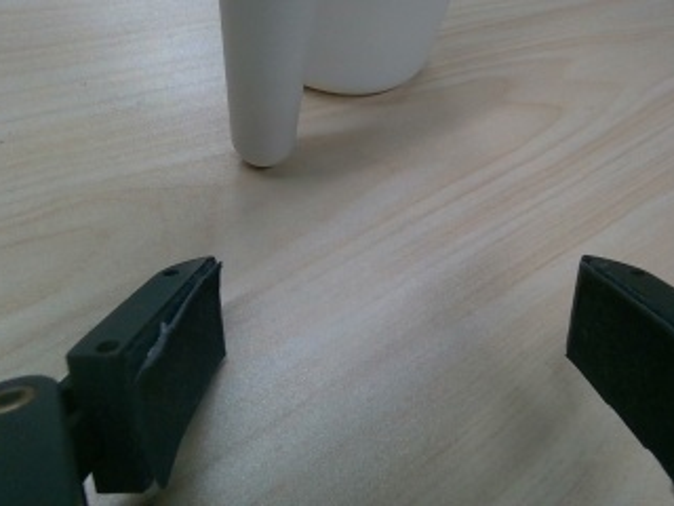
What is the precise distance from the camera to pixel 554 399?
111 mm

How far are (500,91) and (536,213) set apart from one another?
0.193 ft

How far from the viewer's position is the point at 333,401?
0.338ft

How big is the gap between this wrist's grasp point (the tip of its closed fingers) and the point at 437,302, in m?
0.02

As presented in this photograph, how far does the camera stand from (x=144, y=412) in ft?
0.21

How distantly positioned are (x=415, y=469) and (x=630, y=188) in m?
0.13

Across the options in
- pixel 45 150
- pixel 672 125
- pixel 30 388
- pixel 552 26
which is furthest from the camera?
pixel 552 26

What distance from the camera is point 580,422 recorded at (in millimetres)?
108

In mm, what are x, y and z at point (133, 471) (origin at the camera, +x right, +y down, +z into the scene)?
(-29, 31, 65)

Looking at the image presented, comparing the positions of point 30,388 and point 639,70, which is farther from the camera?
point 639,70

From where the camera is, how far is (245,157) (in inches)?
5.08

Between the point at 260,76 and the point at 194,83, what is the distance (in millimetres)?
53

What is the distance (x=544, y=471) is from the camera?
0.332 ft

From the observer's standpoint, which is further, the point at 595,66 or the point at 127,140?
the point at 595,66

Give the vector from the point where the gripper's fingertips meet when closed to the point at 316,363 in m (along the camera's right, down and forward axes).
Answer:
(-0.018, 0.018, -0.006)

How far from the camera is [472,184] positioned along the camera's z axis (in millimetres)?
146

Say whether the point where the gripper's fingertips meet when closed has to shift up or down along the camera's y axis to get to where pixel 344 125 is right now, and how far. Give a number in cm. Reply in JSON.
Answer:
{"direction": "up", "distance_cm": 4.9}

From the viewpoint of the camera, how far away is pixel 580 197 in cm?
15.1

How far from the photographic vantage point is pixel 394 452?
0.326 feet

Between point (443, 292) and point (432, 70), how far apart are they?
9.6 centimetres

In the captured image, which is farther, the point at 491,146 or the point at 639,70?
the point at 639,70

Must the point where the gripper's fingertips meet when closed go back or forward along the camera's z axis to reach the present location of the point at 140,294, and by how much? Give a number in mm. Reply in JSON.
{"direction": "back", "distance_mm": 36}

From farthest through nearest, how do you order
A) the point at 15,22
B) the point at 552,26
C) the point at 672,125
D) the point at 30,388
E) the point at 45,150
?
1. the point at 552,26
2. the point at 672,125
3. the point at 15,22
4. the point at 45,150
5. the point at 30,388

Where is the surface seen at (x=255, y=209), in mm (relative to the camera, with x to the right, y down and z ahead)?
(-22, -12, 127)

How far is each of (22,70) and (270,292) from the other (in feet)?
0.34

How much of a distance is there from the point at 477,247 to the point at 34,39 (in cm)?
15.3

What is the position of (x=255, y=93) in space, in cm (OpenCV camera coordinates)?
(-1.9, -3.8, 11.0)
